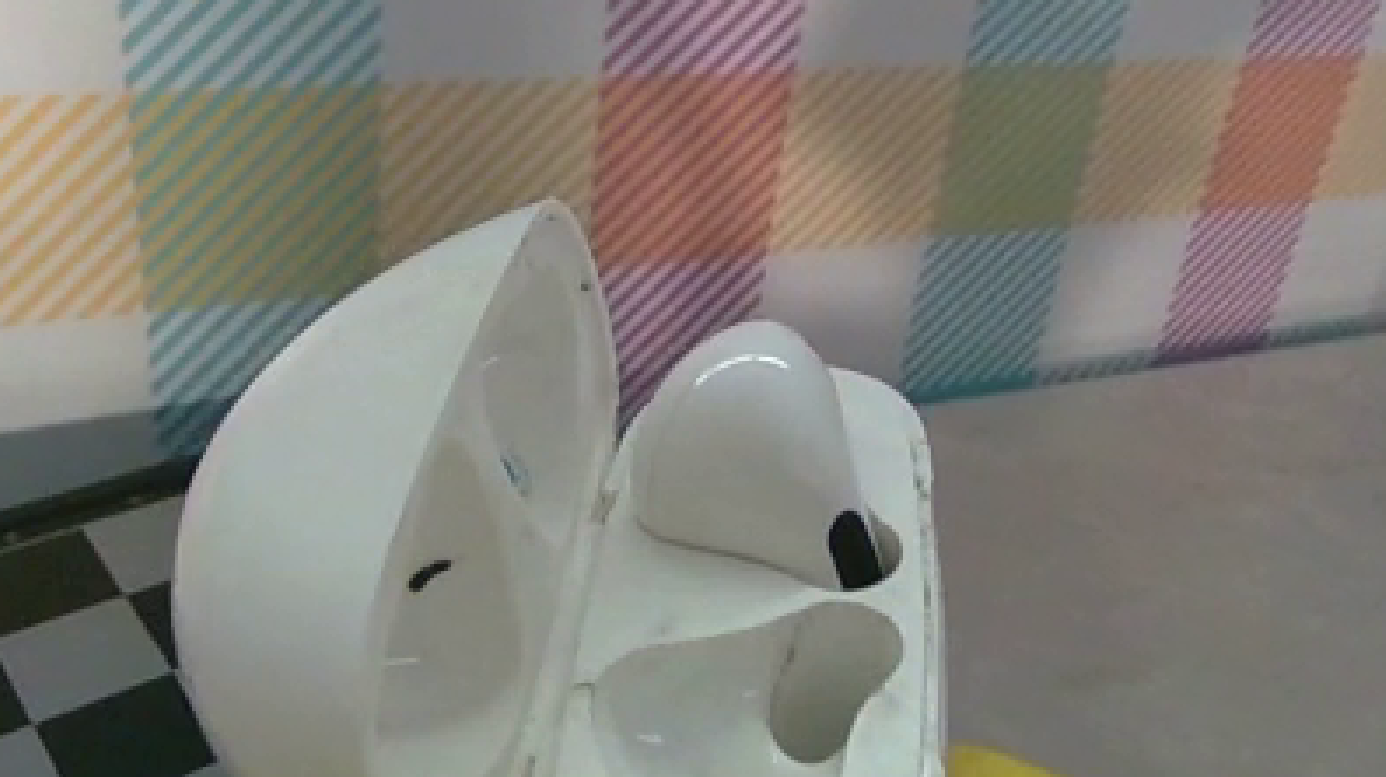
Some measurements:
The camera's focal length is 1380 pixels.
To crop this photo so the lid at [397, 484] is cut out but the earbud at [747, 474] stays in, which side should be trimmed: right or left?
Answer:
left
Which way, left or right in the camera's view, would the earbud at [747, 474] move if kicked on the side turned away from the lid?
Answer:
left
